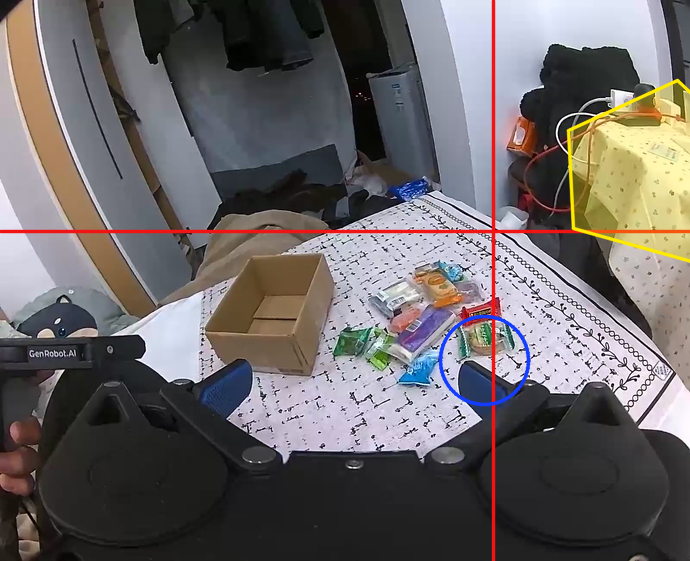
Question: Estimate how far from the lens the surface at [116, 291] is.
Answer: approx. 1019 millimetres

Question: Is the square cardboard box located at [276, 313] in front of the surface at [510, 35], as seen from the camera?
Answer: yep

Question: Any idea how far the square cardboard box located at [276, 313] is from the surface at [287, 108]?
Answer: approx. 1773 millimetres

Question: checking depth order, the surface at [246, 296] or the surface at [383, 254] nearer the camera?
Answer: the surface at [246, 296]

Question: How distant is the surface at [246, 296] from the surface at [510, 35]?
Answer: approx. 1189 millimetres

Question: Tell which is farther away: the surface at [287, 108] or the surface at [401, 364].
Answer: the surface at [287, 108]

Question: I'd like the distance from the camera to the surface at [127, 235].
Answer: approx. 1040 millimetres

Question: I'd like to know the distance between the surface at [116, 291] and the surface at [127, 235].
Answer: approx. 230 millimetres

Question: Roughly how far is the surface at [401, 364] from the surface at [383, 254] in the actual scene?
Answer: approx. 286 millimetres

